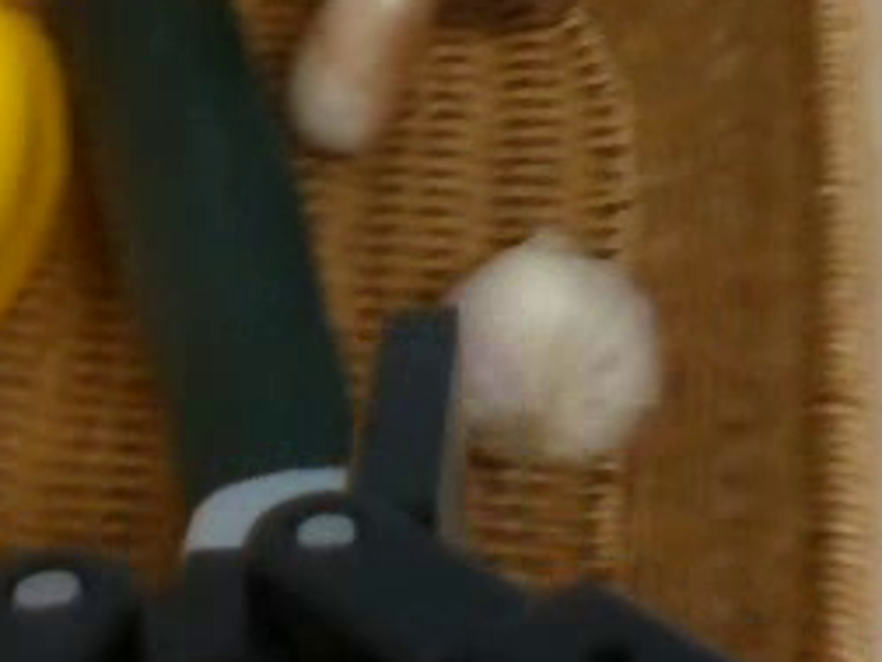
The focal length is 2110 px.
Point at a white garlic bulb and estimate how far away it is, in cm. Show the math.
Pixel: (558, 331)
Edges: (550, 232), (565, 459)
Span in the image = sqrt((565 - 550)^2 + (459 - 232)^2) = 227 px
Physical span: about 4.7 cm
Depth = focal length * physical span / span in the image = 2110 * 4.7 / 227 = 43.7 cm
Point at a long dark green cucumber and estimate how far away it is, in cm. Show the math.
Pixel: (176, 117)
Edges: (99, 212), (289, 161)
Span in the image = sqrt((289 - 99)^2 + (212 - 161)^2) = 197 px
Physical span: about 4.0 cm
Depth = focal length * physical span / span in the image = 2110 * 4.0 / 197 = 42.8 cm
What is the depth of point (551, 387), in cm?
42.6
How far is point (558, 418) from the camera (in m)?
0.428
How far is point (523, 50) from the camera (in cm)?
50.8
